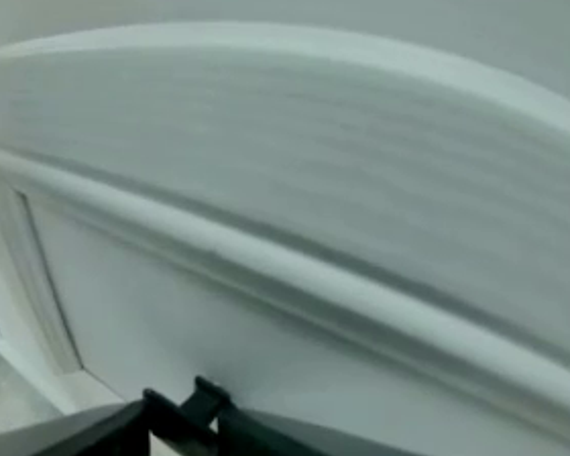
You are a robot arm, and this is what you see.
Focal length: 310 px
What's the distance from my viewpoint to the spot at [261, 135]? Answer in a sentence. The camera is separated from the spot at [261, 135] by 7.2 cm.
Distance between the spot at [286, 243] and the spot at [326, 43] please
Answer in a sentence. Measured in 3D, the distance from the spot at [286, 243] to the spot at [326, 43] is 4.8 cm.
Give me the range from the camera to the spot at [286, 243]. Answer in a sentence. The spot at [286, 243] appears at a camera distance of 8.2 cm.
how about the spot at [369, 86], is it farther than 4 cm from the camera yep
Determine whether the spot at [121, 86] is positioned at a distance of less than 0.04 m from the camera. nope
